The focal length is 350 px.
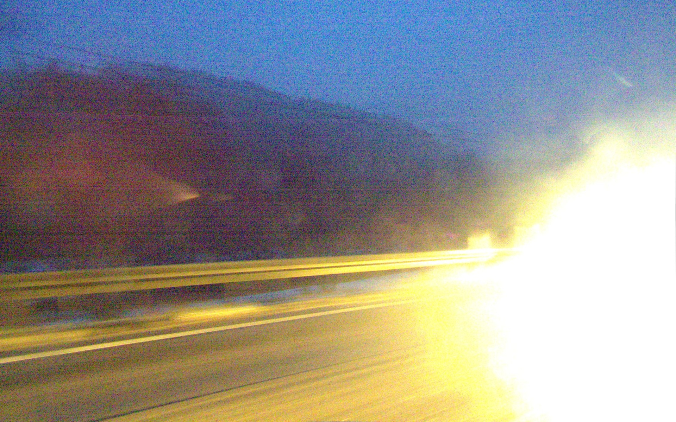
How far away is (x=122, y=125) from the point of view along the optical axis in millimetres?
22977

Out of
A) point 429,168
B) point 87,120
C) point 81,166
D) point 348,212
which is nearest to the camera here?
point 81,166

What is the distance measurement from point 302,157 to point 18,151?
74.9 feet

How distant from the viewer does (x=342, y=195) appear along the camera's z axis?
46960mm

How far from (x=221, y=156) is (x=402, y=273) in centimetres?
3145

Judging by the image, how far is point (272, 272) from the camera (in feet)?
18.2

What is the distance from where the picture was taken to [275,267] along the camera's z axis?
18.6 feet

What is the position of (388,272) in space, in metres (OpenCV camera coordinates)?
(0.91, 1.08, 6.57)

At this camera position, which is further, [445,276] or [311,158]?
[311,158]

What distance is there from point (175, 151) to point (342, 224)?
2877cm

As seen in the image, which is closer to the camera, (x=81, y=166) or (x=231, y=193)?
(x=81, y=166)

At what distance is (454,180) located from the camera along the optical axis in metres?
60.2

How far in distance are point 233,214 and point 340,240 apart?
14.0 metres

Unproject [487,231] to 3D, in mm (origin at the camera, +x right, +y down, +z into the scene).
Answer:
(26049, 3157, 61411)

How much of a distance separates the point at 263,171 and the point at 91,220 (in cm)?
4169

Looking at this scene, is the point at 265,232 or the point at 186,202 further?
the point at 265,232

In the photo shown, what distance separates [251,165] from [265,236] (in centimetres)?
887

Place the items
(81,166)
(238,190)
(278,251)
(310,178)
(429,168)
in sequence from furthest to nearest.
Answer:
1. (429,168)
2. (310,178)
3. (238,190)
4. (81,166)
5. (278,251)

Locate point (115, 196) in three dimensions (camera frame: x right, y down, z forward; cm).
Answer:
(-1392, -100, 2143)

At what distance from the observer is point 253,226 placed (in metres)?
38.9

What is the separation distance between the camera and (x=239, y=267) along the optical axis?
5.34 metres

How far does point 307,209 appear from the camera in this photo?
1401 inches

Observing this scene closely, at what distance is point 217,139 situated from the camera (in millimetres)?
34395
